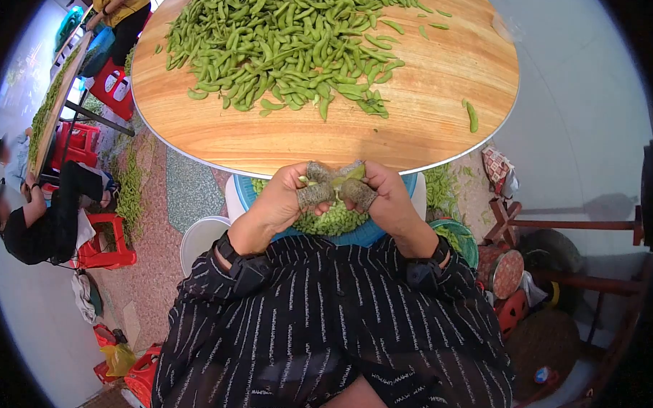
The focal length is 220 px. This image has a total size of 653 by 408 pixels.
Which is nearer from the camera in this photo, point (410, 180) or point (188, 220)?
point (410, 180)

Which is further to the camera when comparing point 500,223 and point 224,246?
point 500,223

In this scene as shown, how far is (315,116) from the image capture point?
0.32 meters

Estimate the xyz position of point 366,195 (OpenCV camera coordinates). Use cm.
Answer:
(4.4, -0.9, 24.3)

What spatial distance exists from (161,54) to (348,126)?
0.50 m

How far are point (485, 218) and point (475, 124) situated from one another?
3.387 ft

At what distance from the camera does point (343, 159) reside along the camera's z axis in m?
0.32

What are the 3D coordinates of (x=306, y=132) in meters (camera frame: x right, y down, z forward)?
(-0.029, -0.107, 0.316)

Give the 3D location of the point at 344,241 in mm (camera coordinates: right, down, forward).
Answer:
(43, 87, 509)

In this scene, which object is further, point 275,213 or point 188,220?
point 188,220

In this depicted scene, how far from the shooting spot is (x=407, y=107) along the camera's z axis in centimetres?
31.7

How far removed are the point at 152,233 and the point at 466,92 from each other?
1.61 m

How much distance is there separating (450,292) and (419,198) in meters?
0.30

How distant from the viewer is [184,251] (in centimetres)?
69.1

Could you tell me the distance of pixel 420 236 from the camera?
25.1cm

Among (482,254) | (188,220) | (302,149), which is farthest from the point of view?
(188,220)

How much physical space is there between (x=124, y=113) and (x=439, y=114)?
2.12 meters

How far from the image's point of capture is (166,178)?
1080mm

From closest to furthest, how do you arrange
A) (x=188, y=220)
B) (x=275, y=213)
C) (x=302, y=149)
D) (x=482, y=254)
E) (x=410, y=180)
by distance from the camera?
1. (x=275, y=213)
2. (x=302, y=149)
3. (x=410, y=180)
4. (x=482, y=254)
5. (x=188, y=220)

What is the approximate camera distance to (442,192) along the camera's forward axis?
3.438 ft

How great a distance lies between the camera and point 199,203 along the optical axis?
41.86 inches

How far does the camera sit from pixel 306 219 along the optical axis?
0.55 meters

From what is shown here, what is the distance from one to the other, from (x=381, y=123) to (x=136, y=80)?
1.908 ft
